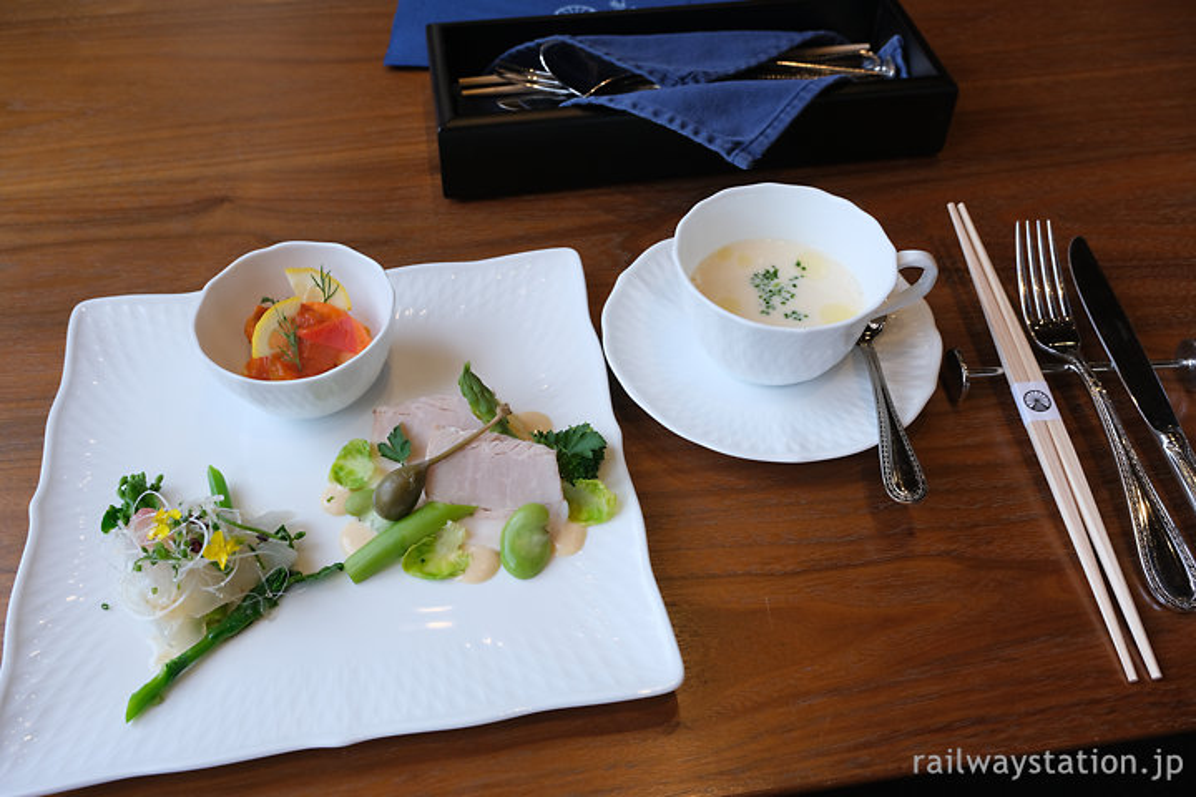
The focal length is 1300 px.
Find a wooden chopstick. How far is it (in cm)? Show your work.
Position in the image: (1057, 455)
Opposite edges: (954, 206), (1153, 678)
Span in the image = sqrt((1153 - 954)^2 + (678 - 206)^2) = 512 px
Real span: about 21.6 cm
Depth = focal length * real span / span in the image = 1300 * 21.6 / 512 = 54.8 cm
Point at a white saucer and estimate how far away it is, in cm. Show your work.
Position in the image: (748, 405)
Opposite edges: (605, 346), (921, 409)
Span in the image = sqrt((921 - 605)^2 + (409 - 346)^2) = 322 px
Real span: about 14.1 cm
Depth = focal length * real span / span in the image = 1300 * 14.1 / 322 = 56.9 cm
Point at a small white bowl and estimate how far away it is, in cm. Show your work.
Position in the image: (274, 284)
Opposite edges: (195, 331), (392, 319)
Span in the image = sqrt((392 - 195)^2 + (331 - 319)^2) = 197 px
Real span: about 8.5 cm
Depth = focal length * real span / span in the image = 1300 * 8.5 / 197 = 56.1 cm
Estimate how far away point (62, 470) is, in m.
0.533
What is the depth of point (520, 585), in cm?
50.6
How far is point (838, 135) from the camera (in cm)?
68.3
